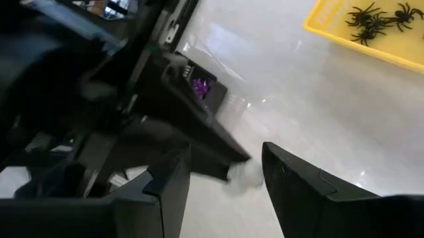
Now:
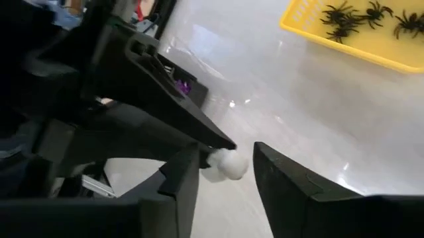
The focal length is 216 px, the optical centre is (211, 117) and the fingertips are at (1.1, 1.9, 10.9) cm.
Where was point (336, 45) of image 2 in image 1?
[360, 48]
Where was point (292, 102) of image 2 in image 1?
[311, 103]
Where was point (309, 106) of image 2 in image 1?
[327, 108]
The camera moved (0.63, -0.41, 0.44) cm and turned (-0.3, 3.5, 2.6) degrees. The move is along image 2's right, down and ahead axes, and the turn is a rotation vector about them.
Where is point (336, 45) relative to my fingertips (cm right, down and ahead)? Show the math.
Match in image 1: (360, 48)
Lens distortion: small
Corrected for the turn = (360, 48) rotated by (0.3, -3.5, -2.6) degrees = (338, 43)
Disparity in x = 338 - 336 = 2 px, too small to triangulate
Estimated depth ≈ 21.8 cm
Right of the camera ≈ 12.8 cm
Down from the camera ≈ -7.3 cm
From the fingertips = (right, down, depth) - fingertips = (12.8, -7.3, 21.8) - (1.1, 1.9, 10.9) = (11.7, -9.2, 10.9) cm
Between the fingers? no
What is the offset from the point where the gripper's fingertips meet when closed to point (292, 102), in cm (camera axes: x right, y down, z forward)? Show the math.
Match in image 1: (311, 103)
Lens distortion: small
Corrected for the turn = (311, 103) rotated by (0.3, -3.5, -2.6) degrees = (295, 98)
Disparity in y = 98 - 102 = -4 px, too small to triangulate
Estimated depth ≈ 29.6 cm
Right of the camera = (x - centre x) × depth / focal length = (292 - 211) × 29.6 / 216 = 11.1 cm
Down from the camera = (y - centre y) × depth / focal length = (102 - 117) × 29.6 / 216 = -2.1 cm
From the fingertips = (right, down, depth) - fingertips = (11.1, -2.1, 29.6) - (1.1, 1.9, 10.9) = (10.0, -4.0, 18.7) cm
Between the fingers? no
